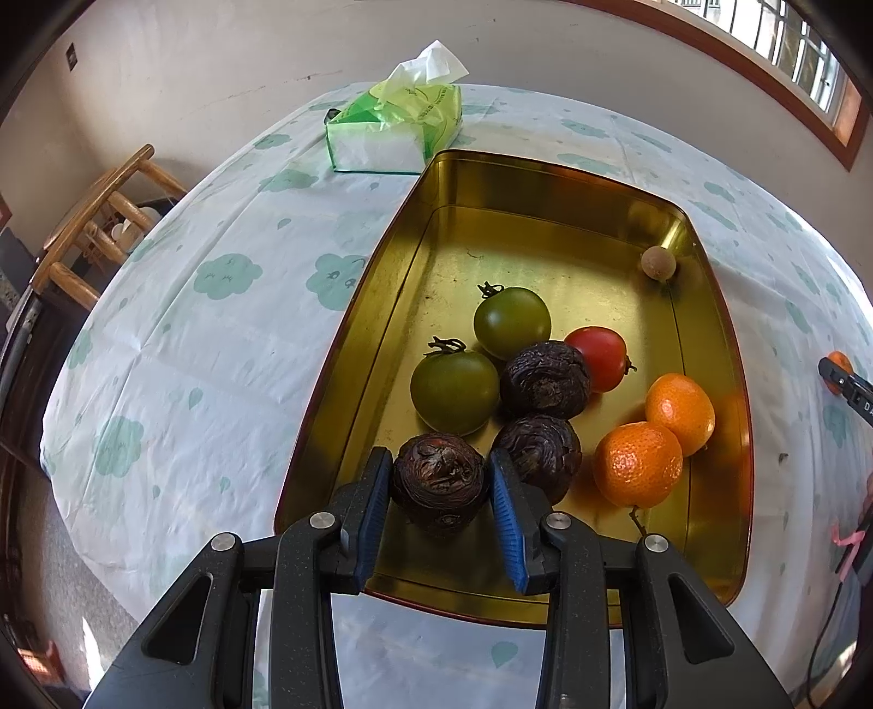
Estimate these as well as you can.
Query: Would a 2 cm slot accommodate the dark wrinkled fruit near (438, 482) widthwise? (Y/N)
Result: N
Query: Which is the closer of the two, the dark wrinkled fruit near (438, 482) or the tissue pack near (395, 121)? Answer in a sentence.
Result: Between the tissue pack near (395, 121) and the dark wrinkled fruit near (438, 482), the nearer to the camera turns out to be the dark wrinkled fruit.
